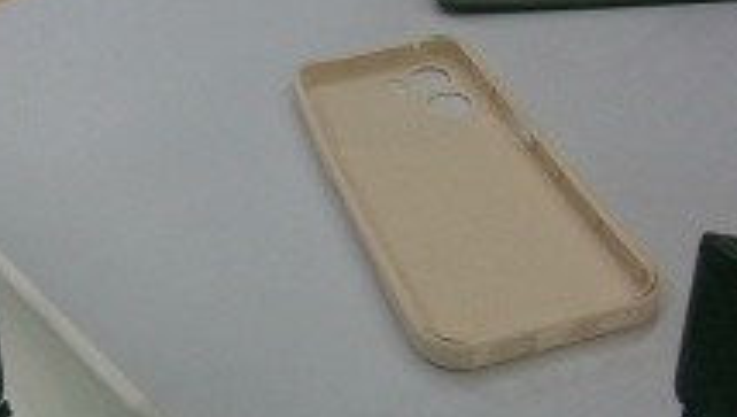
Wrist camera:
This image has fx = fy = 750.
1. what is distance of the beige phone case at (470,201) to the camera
28.9cm
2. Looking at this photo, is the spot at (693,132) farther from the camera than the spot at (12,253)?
yes
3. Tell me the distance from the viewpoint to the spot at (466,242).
27.2cm
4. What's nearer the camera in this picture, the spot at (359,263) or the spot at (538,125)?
the spot at (359,263)
